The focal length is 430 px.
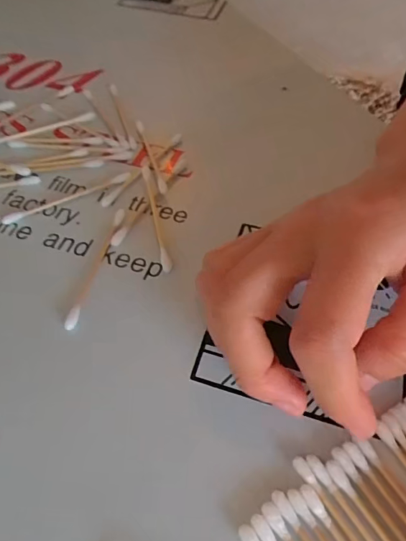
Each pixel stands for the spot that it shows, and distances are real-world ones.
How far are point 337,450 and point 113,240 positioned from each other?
5.41 inches

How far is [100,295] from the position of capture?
7.74 inches

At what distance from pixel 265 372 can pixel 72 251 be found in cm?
11.9

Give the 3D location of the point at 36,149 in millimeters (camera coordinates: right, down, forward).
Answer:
(-100, -73, 262)

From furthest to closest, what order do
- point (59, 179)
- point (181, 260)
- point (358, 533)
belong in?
point (59, 179) → point (181, 260) → point (358, 533)

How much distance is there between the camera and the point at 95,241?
0.715 feet

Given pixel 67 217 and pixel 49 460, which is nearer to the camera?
pixel 49 460

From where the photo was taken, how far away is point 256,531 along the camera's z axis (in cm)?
13.9

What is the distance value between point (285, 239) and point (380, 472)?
88 millimetres

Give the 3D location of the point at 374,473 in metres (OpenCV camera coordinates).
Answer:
(0.060, 0.071, 0.150)

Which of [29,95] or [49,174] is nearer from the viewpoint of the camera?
[49,174]

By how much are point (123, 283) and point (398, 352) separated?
120mm

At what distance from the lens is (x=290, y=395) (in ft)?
0.491

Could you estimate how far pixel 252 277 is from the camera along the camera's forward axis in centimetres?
14.7

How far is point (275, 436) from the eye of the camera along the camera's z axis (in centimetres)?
15.9

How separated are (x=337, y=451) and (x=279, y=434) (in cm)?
2.1

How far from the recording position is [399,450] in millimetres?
155

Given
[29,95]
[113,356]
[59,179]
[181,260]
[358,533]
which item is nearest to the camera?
[358,533]

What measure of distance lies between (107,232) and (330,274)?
12.4 centimetres

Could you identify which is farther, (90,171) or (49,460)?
(90,171)

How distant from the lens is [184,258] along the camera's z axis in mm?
211

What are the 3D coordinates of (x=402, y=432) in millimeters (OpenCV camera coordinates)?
(74, 60, 158)

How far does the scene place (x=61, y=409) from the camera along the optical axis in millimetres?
168
